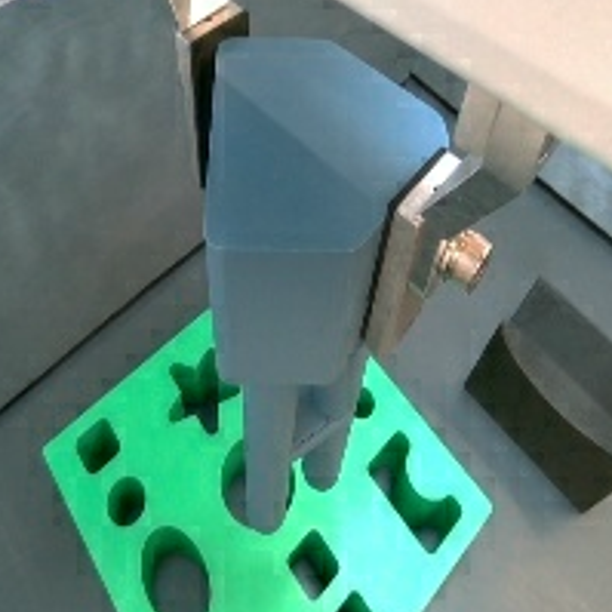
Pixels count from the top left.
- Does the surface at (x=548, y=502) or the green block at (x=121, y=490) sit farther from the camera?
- The surface at (x=548, y=502) is more distant.
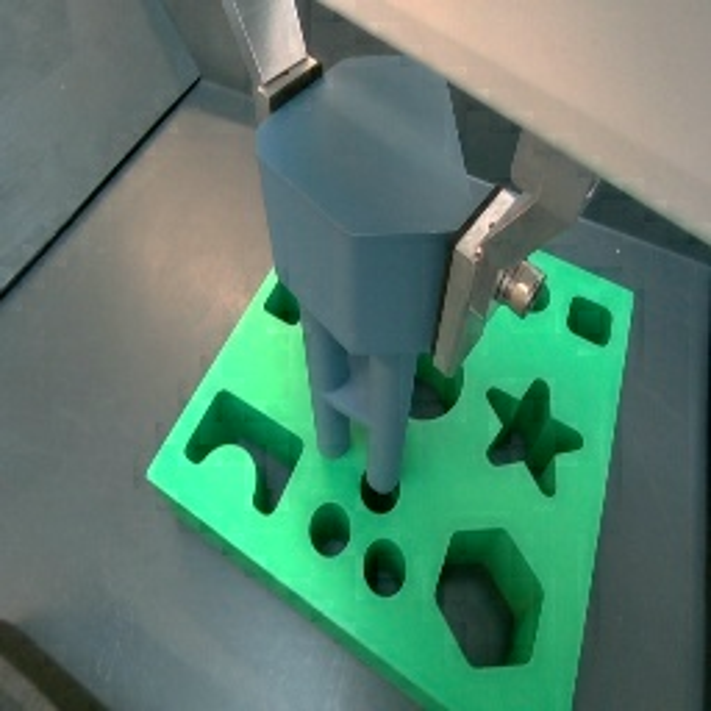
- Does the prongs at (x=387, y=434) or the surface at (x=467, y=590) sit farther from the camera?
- The surface at (x=467, y=590) is more distant.
